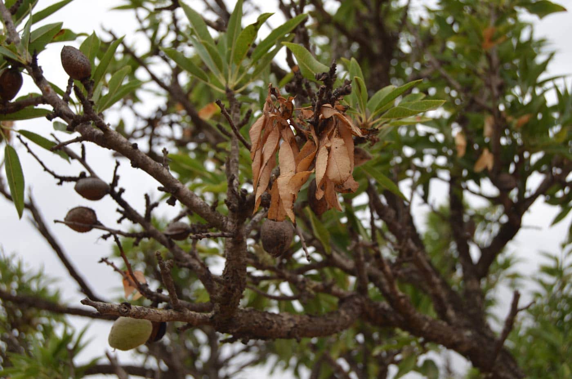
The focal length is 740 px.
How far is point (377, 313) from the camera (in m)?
0.85
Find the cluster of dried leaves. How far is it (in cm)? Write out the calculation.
Pixel: (304, 157)
Endpoints: (272, 219), (324, 104)
Size in pixels = √((324 − 272)² + (219 − 104)²) = 126 px
Real size ≈ 8.5 cm
Depth = focal length × real size / size in pixels = 740 × 8.5 / 126 = 49.9 cm
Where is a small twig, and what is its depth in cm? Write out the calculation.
Pixel: (508, 324)
Endpoints: (491, 366), (520, 293)
Size in pixels = √((520 − 491)² + (366 − 293)²) = 79 px
Real size ≈ 8.7 cm
Depth = focal length × real size / size in pixels = 740 × 8.7 / 79 = 81.5 cm
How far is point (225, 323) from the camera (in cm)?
61.0
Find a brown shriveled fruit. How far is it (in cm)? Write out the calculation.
Pixel: (276, 236)
Endpoints: (275, 256), (277, 221)
Size in pixels = √((277 − 275)² + (256 − 221)²) = 35 px
Real size ≈ 2.7 cm
Depth = focal length × real size / size in pixels = 740 × 2.7 / 35 = 57.1 cm
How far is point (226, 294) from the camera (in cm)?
58.8
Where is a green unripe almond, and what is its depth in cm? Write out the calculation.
Pixel: (129, 333)
Endpoints: (107, 339), (152, 326)
Size in pixels = √((152 − 107)² + (339 − 326)²) = 47 px
Real size ≈ 3.5 cm
Depth = focal length × real size / size in pixels = 740 × 3.5 / 47 = 55.1 cm
